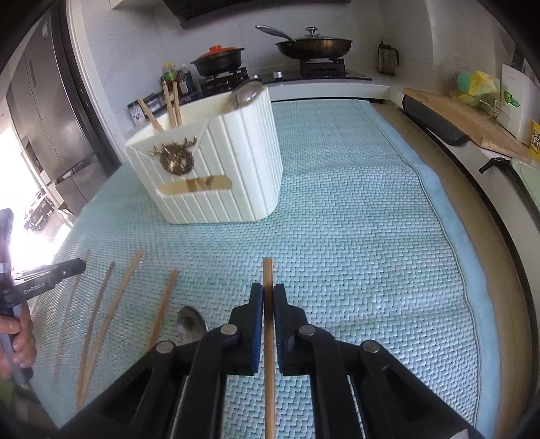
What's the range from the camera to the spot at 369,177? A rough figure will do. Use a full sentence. Looking through the camera, the spot at 369,177 is about 0.24 m away.
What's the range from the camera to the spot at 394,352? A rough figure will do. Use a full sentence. Looking through the camera, the spot at 394,352 is about 0.12 m away.
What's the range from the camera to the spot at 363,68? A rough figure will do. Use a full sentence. Looking through the camera, the spot at 363,68 is about 0.75 m away.
